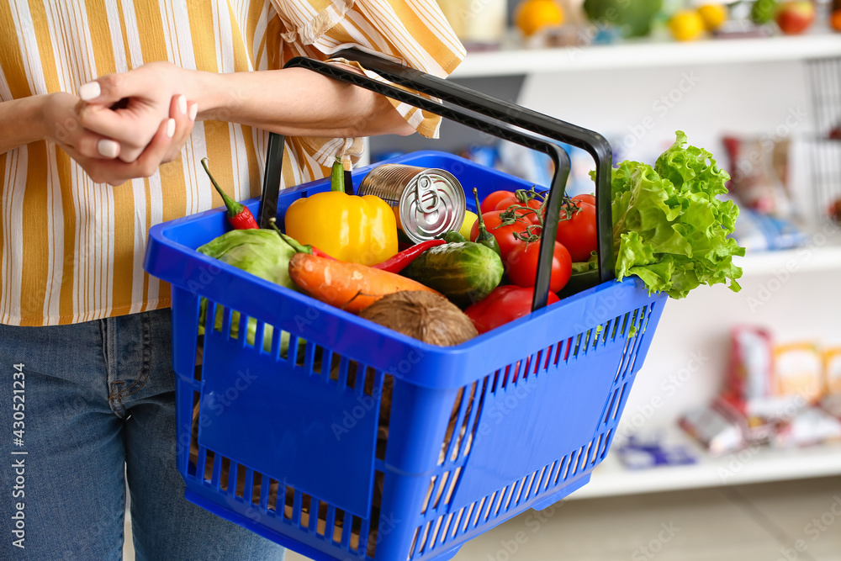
Estimate how far the metal can near (x=418, y=198) lies from the orange carrot near (x=346, y=282) in the physical scene. (in mm) Just the number. 182
How much distance separates the camera from the orange carrot? (in mm) Just the number. 1065
What distance is point (x=185, y=354) from the camera at? (in mm) Just the number. 1100
For this image, determine the depth of the coconut. (in mm) Just the number. 993
